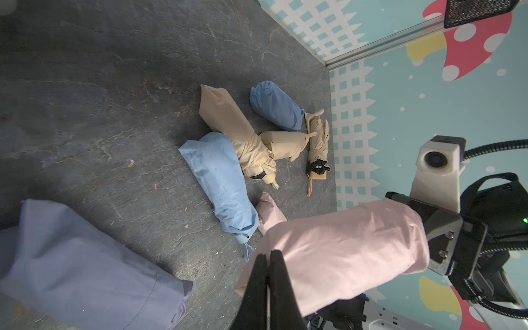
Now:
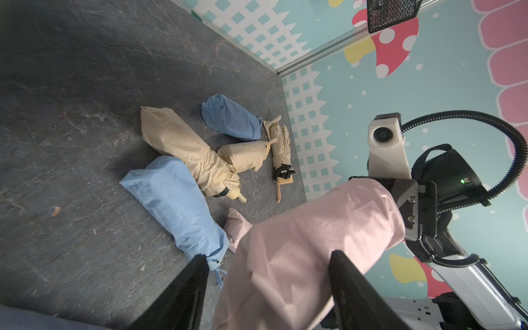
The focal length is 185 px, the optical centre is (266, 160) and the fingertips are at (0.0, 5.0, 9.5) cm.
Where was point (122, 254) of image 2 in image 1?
[173, 210]
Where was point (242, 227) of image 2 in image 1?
[273, 211]
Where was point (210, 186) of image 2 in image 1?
[249, 167]
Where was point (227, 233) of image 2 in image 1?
[258, 214]
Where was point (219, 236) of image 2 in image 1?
[251, 214]
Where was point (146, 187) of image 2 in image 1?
[199, 157]
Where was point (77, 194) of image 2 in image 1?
[146, 153]
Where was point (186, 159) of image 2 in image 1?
[233, 138]
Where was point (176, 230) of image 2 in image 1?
[217, 200]
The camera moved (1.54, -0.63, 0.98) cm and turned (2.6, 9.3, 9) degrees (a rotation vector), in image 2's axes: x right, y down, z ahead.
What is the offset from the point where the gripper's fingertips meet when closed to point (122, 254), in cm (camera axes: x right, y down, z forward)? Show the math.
In image 1: (173, 210)
Lens distortion: small
With the camera's turn undone = (173, 210) rotated by (-2.6, -9.3, -9) degrees = (141, 243)
Parallax in x = 141 - 122 = 19 px
Pixels from centre = 141 - 266 = -125 px
Depth = (focal length * move right - pixels from centre * move ahead) / parallax = (185 * 1.54 - (-125) * 0.98) / 19 = (284.9 - (-122.5)) / 19 = 407.4 / 19 = 21.4 cm
Right of the camera ~ -16.7 cm
Down from the camera ~ 10.2 cm
From the fingertips = (right, down, depth) - fingertips = (-16.7, 10.2, 21.4) - (0.0, 5.0, 9.5) = (-16.7, 5.2, 11.9) cm
Between the fingers? no
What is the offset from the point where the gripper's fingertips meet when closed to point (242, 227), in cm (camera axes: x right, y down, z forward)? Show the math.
In image 1: (273, 211)
Lens distortion: small, but non-square pixels can throw off triangulation
Depth ~ 34.5 cm
Right of the camera ~ -4.4 cm
Down from the camera ~ 11.7 cm
From the fingertips = (right, down, depth) - fingertips = (-4.4, 11.7, 34.5) - (0.0, 5.0, 9.5) = (-4.4, 6.7, 25.0) cm
Between the fingers? no
